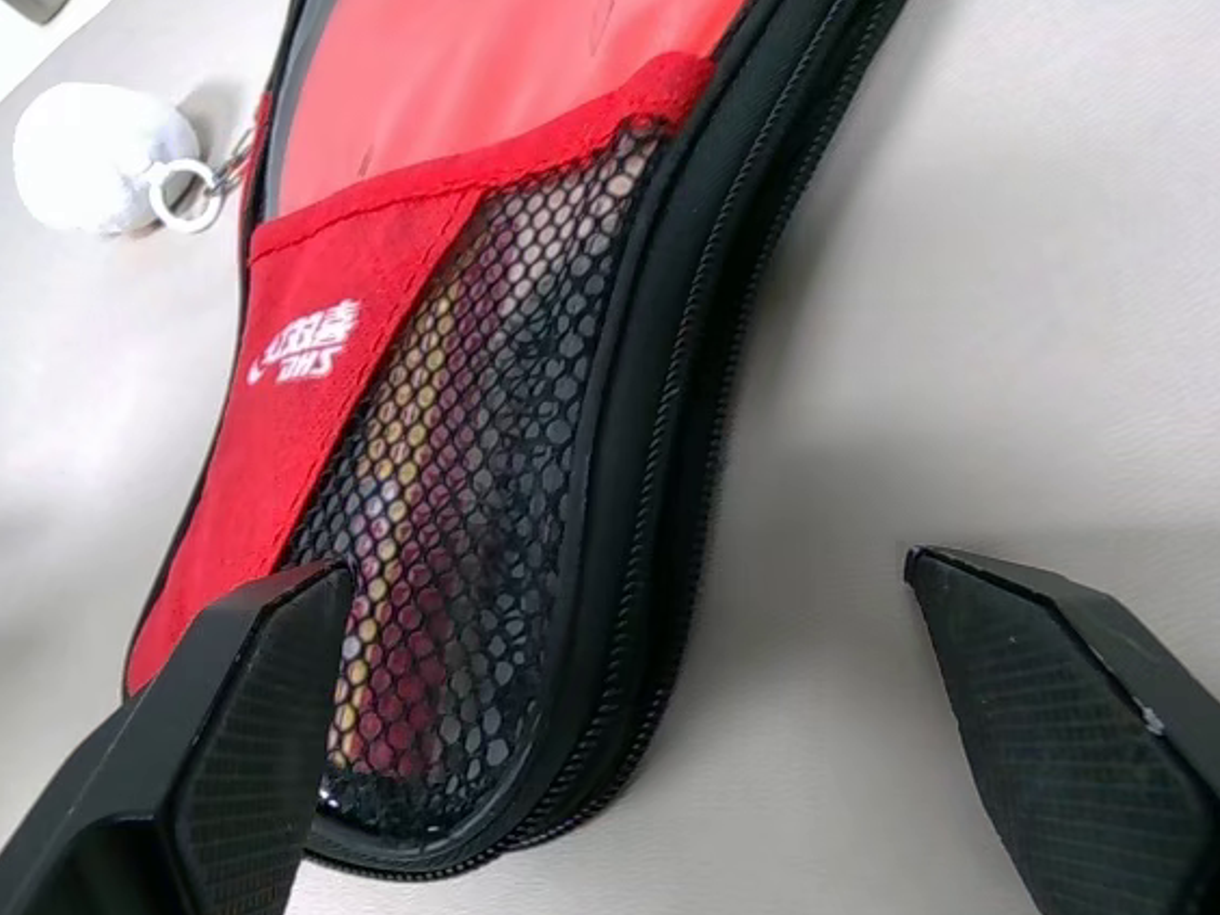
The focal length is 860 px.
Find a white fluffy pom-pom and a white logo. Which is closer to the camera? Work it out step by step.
White fluffy pom-pom: at (89, 148), depth ≈ 28.3 cm
White logo: at (306, 345), depth ≈ 16.8 cm
Comparison: 16.8 < 28.3
Closer: white logo
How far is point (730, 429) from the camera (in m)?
0.13
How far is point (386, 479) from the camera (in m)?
0.14
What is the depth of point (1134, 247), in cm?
10.4
